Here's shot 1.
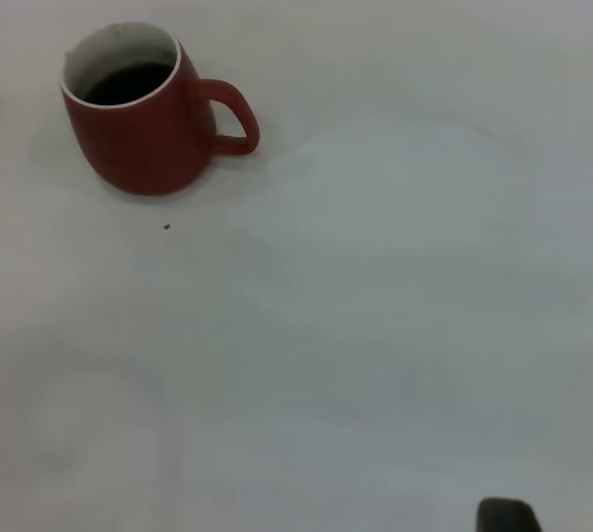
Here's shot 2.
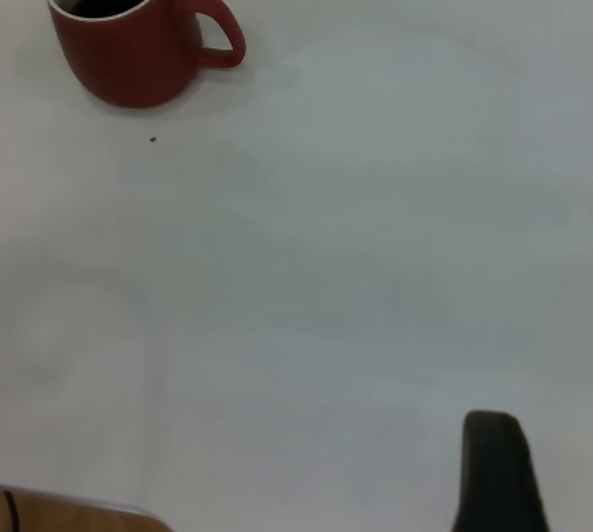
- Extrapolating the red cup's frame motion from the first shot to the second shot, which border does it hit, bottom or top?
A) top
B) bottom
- A) top
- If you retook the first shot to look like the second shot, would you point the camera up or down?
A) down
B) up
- A) down
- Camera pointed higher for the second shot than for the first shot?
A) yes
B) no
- B) no
